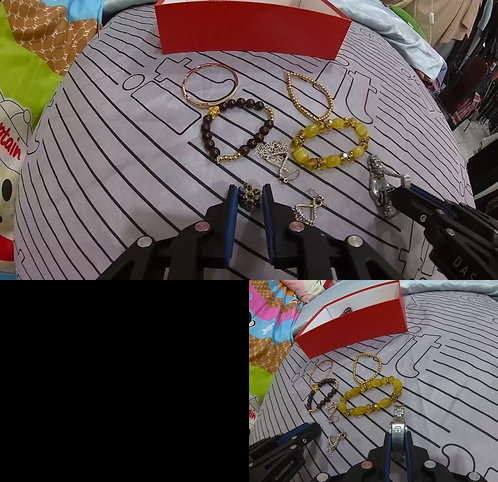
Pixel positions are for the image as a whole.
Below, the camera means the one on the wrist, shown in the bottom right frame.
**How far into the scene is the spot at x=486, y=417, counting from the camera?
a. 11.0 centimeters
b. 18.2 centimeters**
a. 11.0 centimeters

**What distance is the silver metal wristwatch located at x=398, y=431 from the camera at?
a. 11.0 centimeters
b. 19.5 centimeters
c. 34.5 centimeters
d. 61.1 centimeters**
a. 11.0 centimeters

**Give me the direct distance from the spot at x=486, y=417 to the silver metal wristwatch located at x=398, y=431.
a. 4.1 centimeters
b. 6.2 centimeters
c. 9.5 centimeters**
c. 9.5 centimeters

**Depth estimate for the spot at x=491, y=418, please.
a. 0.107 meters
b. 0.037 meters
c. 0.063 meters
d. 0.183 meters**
a. 0.107 meters

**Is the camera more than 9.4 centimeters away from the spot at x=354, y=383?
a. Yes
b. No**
a. Yes

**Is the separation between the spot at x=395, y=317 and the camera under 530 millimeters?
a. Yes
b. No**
a. Yes

